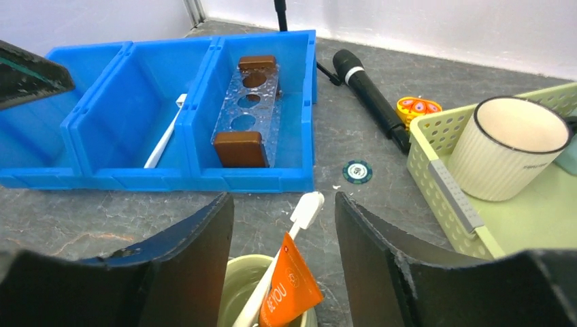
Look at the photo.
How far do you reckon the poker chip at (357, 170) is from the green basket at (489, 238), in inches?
roughly 7.2 inches

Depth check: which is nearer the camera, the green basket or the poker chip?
the green basket

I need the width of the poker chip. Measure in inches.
roughly 1.6 inches

